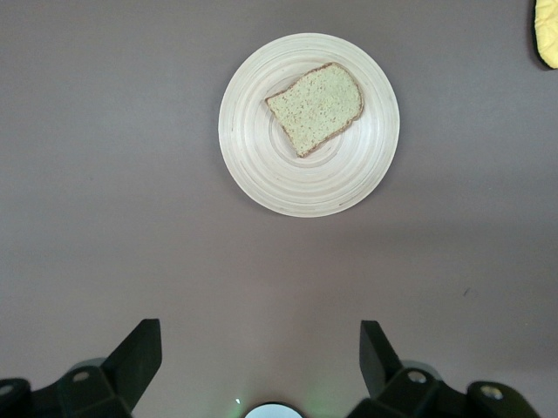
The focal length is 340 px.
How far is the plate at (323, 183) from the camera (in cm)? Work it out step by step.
True span ≈ 30.1 cm
Opposite edges: (309, 33), (309, 217)
Span in the image = 217 - 33 = 184 px
Depth = focal length · true span / span in the image = 340 · 30.1 / 184 = 55.6 cm
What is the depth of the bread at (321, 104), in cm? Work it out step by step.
True span ≈ 13.9 cm
Opposite edges: (283, 129), (355, 82)
Span in the image = √((355 - 283)² + (129 - 82)²) = 86 px
Depth = focal length · true span / span in the image = 340 · 13.9 / 86 = 55.0 cm
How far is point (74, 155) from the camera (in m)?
0.627
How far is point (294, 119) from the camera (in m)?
0.572
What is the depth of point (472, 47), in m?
0.564
